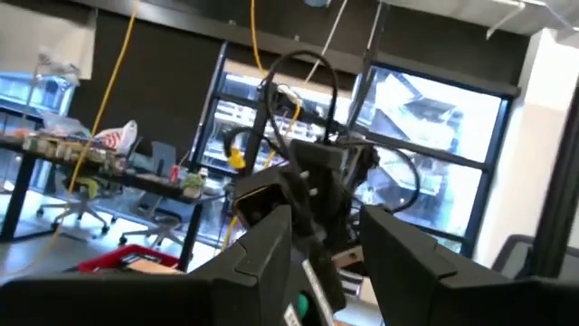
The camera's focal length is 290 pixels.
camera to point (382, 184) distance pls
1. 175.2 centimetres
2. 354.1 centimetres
2

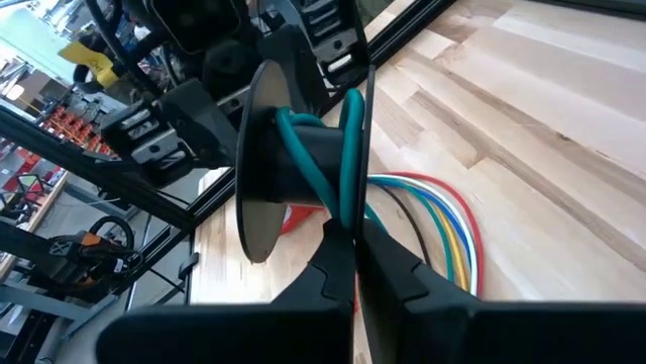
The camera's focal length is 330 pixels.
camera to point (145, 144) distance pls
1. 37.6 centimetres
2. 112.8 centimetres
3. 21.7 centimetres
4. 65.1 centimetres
3

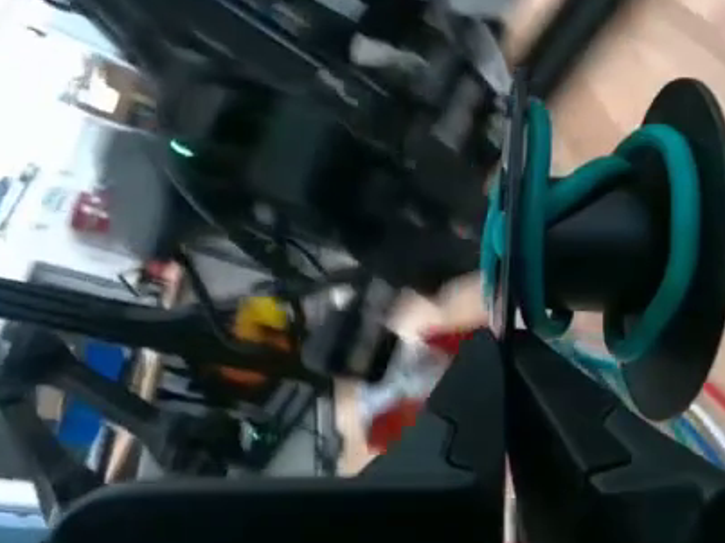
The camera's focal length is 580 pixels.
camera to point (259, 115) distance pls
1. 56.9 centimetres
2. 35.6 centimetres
2

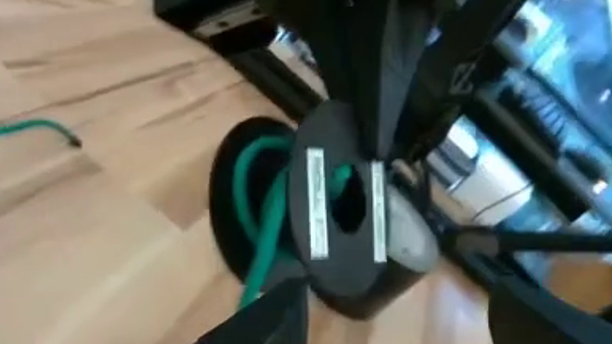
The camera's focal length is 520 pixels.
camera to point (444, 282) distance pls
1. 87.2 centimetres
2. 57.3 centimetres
2

